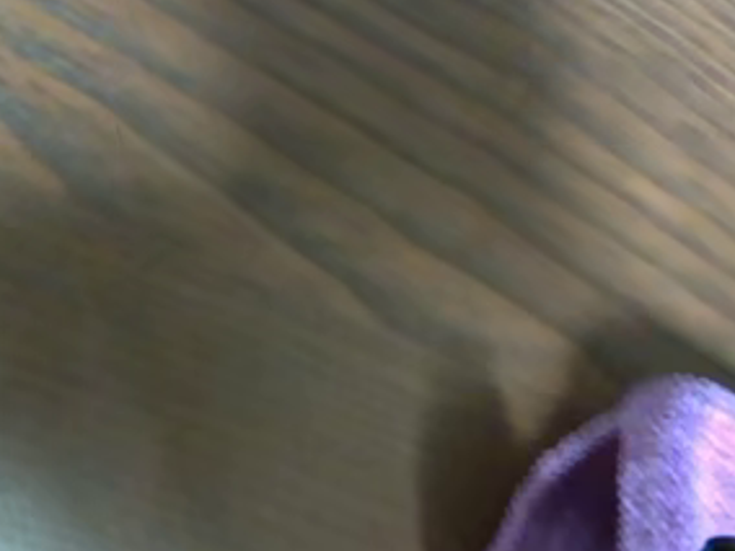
Prompt: Can you tell how far the spot at pixel 702,337 is from the camera?
Response: Around 23.2 cm.

Prompt: Seen from the camera, which is farther off, the spot at pixel 454,228 or the spot at pixel 164,549?
Response: The spot at pixel 454,228.

Prompt: How far is the spot at pixel 702,337 away from the spot at pixel 454,228?
Response: Around 7.9 cm.

